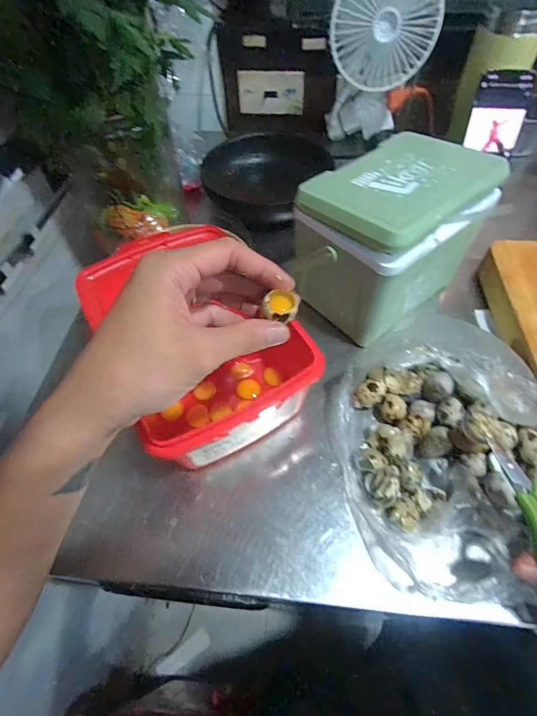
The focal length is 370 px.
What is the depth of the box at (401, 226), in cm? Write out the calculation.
Edge pixels: (295, 199), (500, 199)
True span ~ 22.2 cm
Apparent span = 500 - 295 = 205 px
Depth = focal length * true span / apparent span = 370 * 22.2 / 205 = 40.1 cm
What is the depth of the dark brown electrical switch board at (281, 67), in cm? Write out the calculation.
Edge pixels: (222, 76), (336, 76)
True span ~ 20.9 cm
Apparent span = 336 - 222 = 114 px
Depth = focal length * true span / apparent span = 370 * 20.9 / 114 = 67.8 cm
